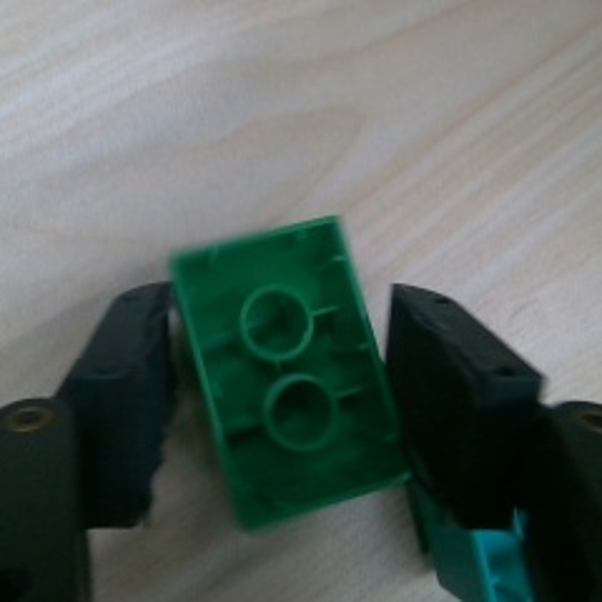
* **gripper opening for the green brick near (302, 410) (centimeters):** 3
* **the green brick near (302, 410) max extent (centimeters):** 5
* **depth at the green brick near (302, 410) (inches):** 4
